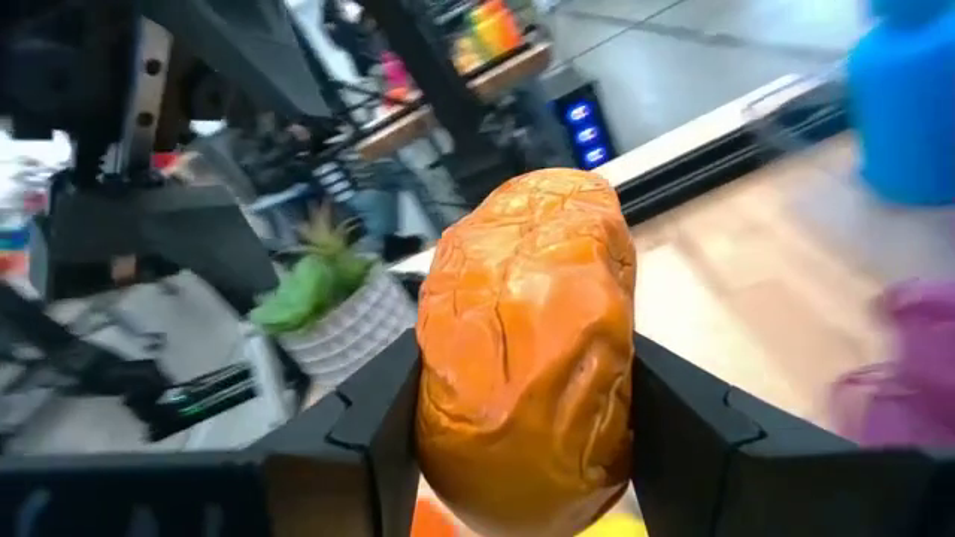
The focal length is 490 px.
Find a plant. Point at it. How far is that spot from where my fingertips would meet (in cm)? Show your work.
Where the fingertips would meet: pixel (522, 347), depth ≈ 10.9 cm
Plant: pixel (326, 276), depth ≈ 47.8 cm
Forward = object depth − fingertip depth = 47.8 − 10.9 = 36.9 cm
Right of the fingertips ≈ -15.8 cm
Down from the fingertips ≈ -0.7 cm
Distance = √(forward² + right² + down²) = √(36.9² + (-15.8)² + (-0.7)²) = 40.1 cm
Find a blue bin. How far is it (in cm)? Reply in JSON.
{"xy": [903, 57], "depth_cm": 33.1}
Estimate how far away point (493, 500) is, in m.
0.080
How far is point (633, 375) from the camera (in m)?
0.086
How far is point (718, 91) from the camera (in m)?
2.649
